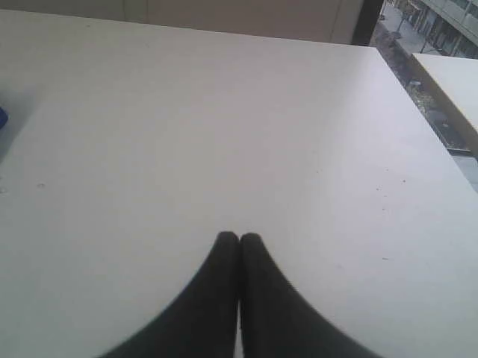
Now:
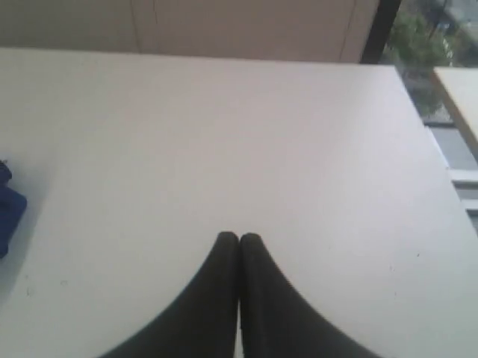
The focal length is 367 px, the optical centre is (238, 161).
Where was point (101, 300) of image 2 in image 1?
[81, 197]
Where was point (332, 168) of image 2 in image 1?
[319, 114]
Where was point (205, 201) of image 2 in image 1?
[193, 130]
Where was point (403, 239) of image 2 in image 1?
[389, 166]
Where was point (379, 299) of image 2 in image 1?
[367, 208]
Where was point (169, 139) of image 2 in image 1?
[158, 85]
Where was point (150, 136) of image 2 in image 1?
[139, 81]
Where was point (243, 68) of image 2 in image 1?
[233, 41]
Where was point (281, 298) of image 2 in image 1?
on the gripper
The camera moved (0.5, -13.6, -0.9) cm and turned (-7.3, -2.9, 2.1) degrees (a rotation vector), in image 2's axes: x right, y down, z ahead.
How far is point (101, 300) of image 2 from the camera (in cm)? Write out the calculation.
In image 1: (81, 197)
Lens distortion: small
Corrected for the turn = (81, 197) rotated by (7.3, 2.9, -2.1) degrees = (104, 155)
Shift in y = 155 - 300 = -145 px
Pixels from centre = 155 - 161 = -6 px
Depth = (focal length * move down - pixels from centre * move ahead) / shift = (367 * (-13.6) - (-6) * (-0.9)) / (-145) = (-4991.2 - 5.4) / (-145) = -4996.6 / (-145) = 34.5 cm
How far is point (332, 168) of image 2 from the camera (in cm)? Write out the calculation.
In image 1: (319, 114)
Lens distortion: small
Corrected for the turn = (319, 114) rotated by (7.3, 2.9, -2.1) degrees = (338, 61)
Shift in y = 61 - 168 = -107 px
Pixels from centre = 61 - 161 = -100 px
Depth = (focal length * move down - pixels from centre * move ahead) / shift = (367 * (-13.6) - (-100) * (-0.9)) / (-107) = (-4991.2 - 90) / (-107) = -5081.2 / (-107) = 47.5 cm
